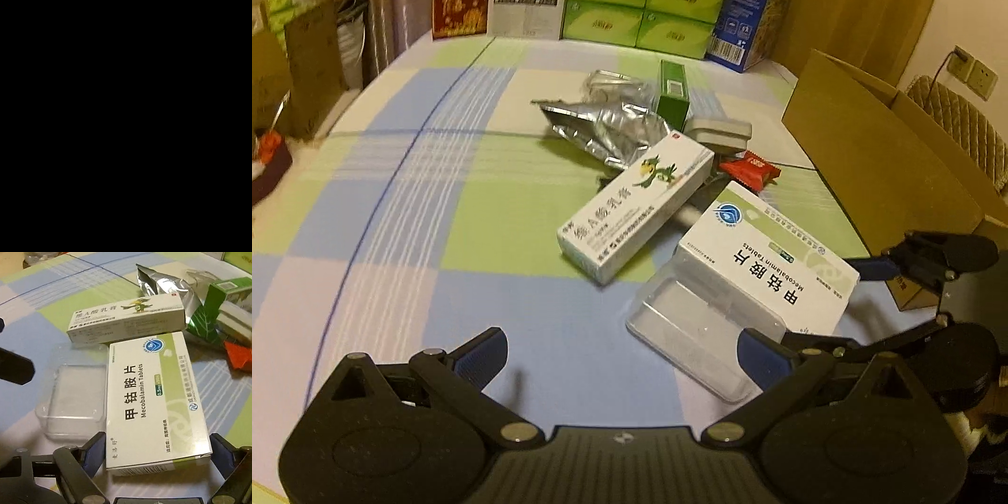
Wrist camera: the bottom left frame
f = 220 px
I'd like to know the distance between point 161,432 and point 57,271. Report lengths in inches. 15.4in
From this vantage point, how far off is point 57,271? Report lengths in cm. 39.1cm
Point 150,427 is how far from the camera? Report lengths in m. 0.131m
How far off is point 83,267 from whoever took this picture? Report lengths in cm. 40.2cm
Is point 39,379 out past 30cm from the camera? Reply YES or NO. NO
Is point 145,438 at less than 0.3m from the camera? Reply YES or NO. YES
